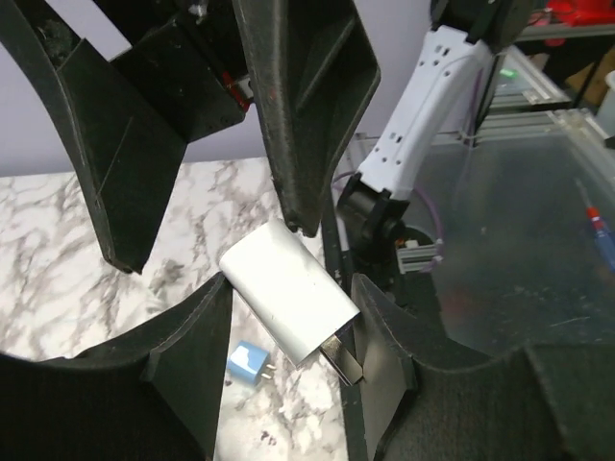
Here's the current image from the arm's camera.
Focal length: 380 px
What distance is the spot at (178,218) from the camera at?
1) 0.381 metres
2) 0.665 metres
2
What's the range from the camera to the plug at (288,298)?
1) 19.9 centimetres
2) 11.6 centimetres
2
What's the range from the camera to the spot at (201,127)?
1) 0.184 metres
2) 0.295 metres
1
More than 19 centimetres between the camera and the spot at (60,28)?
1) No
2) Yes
1
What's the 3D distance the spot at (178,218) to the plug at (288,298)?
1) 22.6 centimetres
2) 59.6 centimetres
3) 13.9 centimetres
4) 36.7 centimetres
2
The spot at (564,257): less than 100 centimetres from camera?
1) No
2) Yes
2
